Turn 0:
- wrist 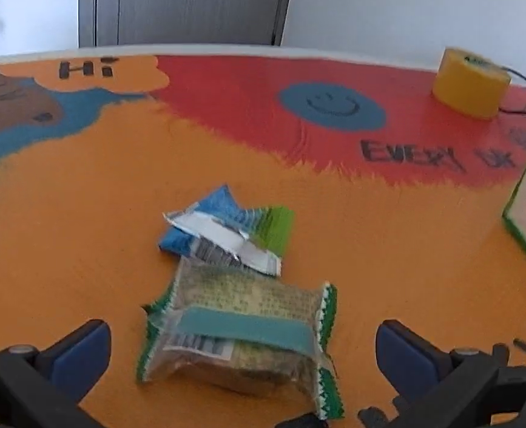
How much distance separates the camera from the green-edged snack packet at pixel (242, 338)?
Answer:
16.1 cm
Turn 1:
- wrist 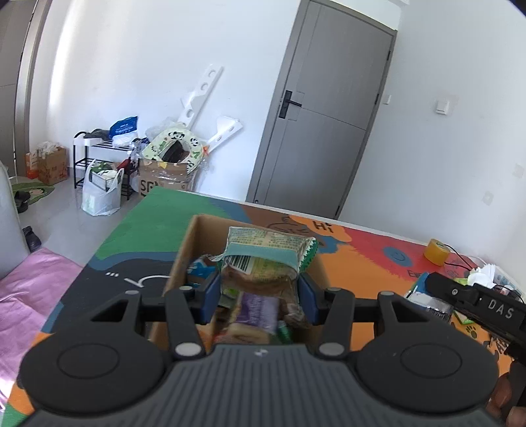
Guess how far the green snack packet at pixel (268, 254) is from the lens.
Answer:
14.7 cm
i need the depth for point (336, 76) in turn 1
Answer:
164.0 cm
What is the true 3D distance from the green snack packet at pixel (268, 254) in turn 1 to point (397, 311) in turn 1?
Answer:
8.2 cm
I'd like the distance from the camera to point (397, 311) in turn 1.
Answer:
8.6 cm
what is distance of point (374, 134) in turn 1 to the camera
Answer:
178.0 cm
